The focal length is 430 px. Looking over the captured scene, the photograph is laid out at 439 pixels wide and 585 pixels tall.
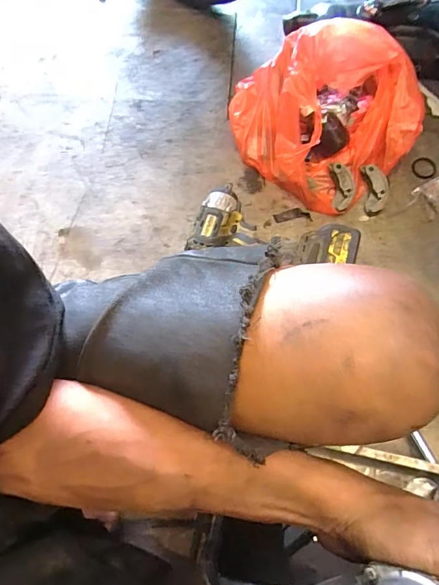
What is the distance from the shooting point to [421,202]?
758 millimetres

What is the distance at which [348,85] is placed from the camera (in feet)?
2.478

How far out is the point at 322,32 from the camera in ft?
2.420

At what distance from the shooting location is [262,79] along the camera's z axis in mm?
789

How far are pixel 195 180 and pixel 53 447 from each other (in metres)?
0.594

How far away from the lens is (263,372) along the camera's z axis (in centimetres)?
25.3

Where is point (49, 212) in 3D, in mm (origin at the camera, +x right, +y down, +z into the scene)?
(-307, -144, 776)

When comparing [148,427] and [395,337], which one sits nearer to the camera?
[395,337]

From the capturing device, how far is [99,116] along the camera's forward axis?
2.715ft

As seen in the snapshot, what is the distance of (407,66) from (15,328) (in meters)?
0.767

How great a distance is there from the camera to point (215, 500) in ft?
0.923

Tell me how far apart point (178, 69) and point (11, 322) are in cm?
77.1

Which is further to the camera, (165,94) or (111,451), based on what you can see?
(165,94)

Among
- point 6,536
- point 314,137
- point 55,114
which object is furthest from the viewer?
point 55,114

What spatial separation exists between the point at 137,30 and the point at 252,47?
24.9cm

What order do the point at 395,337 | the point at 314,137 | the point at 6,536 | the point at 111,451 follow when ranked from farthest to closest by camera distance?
the point at 314,137, the point at 6,536, the point at 111,451, the point at 395,337

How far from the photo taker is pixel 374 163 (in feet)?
2.506

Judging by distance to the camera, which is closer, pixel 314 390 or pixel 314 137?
pixel 314 390

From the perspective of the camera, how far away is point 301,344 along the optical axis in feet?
0.808

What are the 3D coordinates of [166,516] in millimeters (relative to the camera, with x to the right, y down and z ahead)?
(-75, 314, 605)

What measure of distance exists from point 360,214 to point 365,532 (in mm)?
594

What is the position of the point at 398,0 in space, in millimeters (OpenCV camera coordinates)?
(338, -550, 810)

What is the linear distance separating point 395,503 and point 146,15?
1021 mm
